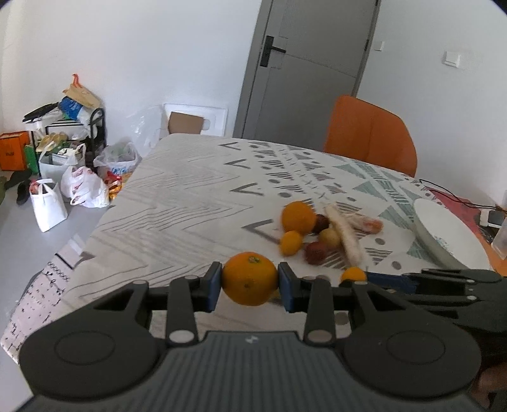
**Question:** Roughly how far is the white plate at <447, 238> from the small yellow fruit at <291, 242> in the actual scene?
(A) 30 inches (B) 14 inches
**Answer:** B

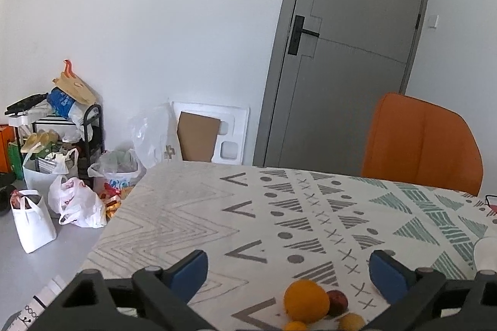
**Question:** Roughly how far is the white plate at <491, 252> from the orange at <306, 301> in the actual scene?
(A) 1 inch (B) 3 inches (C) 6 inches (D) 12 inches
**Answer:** D

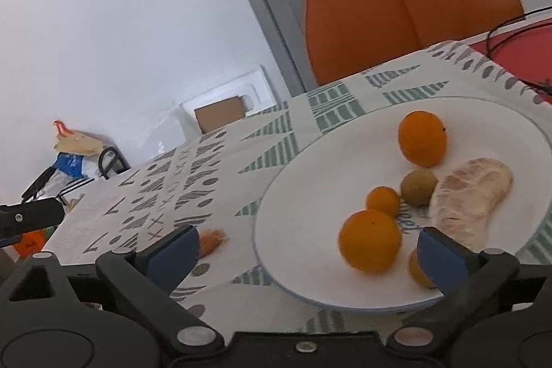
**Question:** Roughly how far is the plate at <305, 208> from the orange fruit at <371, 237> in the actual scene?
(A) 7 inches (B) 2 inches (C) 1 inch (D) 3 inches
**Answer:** D

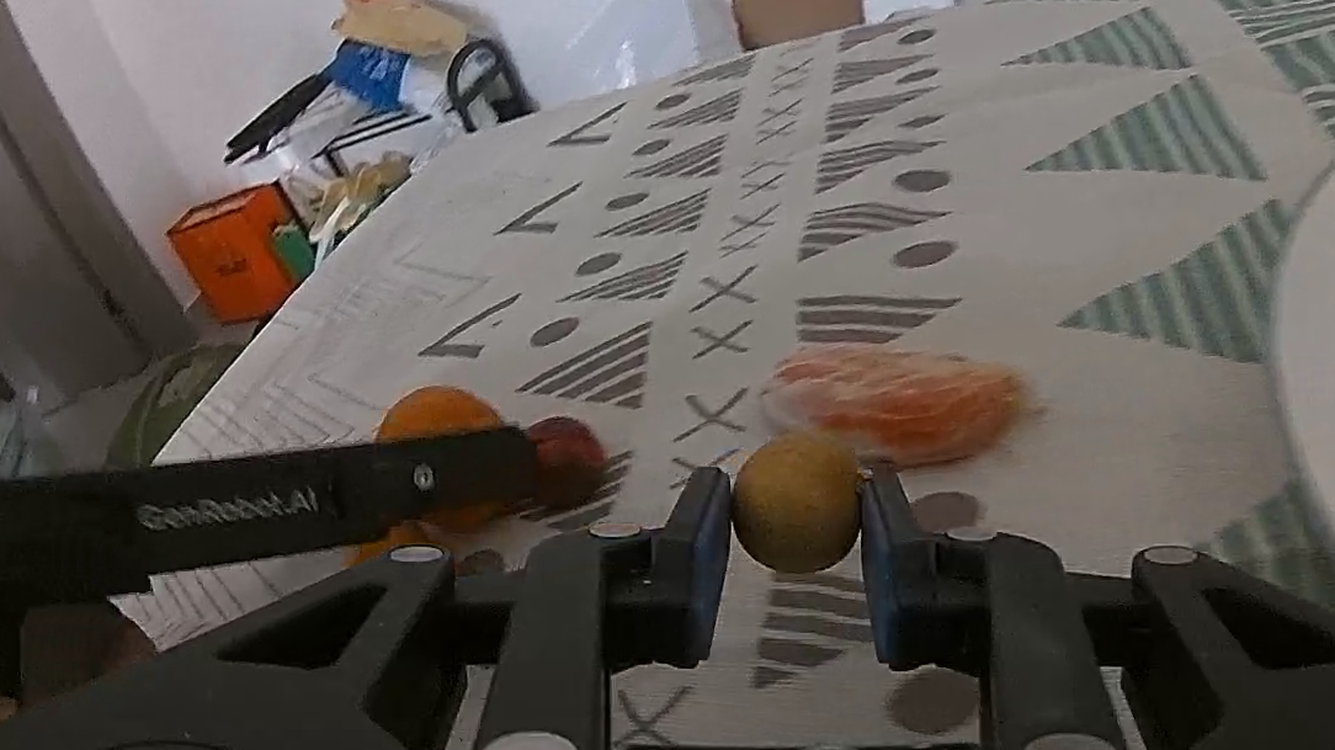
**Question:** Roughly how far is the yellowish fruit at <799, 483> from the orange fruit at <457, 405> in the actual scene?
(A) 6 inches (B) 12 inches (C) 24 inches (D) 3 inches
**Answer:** A

